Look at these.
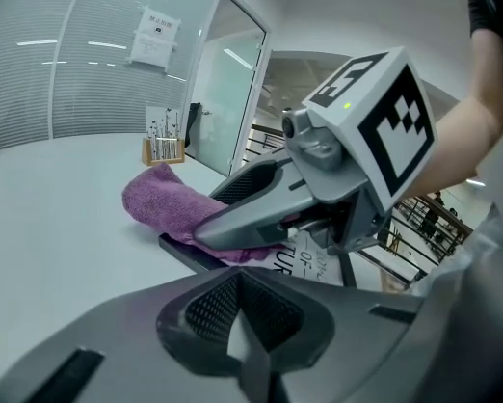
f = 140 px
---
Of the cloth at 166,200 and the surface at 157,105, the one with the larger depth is the surface at 157,105.
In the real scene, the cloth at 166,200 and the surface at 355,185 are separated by fifteen centimetres, point to point.
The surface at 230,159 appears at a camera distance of two hundred twenty centimetres.
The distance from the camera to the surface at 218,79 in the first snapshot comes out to one hundred ninety centimetres.
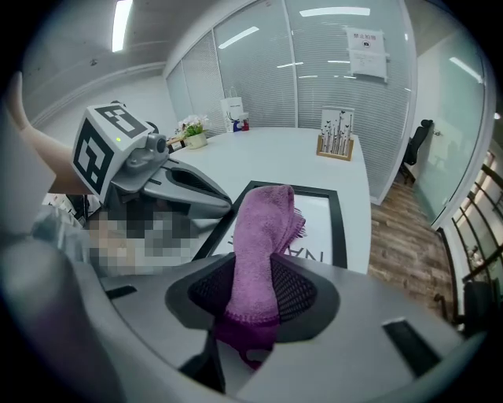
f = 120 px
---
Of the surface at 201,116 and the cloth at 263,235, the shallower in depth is the cloth at 263,235.
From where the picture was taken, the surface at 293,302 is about six centimetres away.
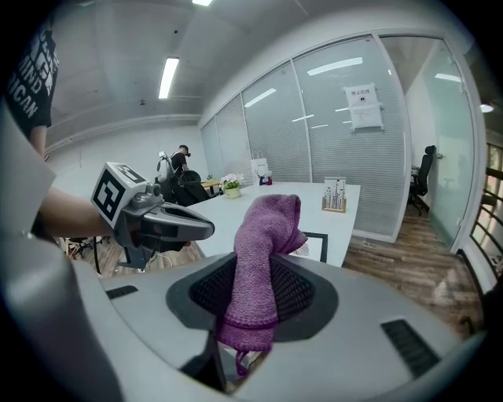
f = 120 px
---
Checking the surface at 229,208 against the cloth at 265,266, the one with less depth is the cloth at 265,266.
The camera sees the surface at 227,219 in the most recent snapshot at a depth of fifty-six centimetres.
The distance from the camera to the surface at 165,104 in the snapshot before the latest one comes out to two hundred twenty-two centimetres.
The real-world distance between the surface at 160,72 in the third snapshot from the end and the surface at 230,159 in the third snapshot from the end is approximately one hundred fifty-one centimetres.
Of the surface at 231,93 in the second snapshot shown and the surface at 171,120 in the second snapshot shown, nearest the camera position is the surface at 231,93 in the second snapshot shown.
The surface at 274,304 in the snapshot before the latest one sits eight centimetres from the camera.
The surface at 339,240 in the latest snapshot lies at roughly twenty-nine centimetres from the camera.
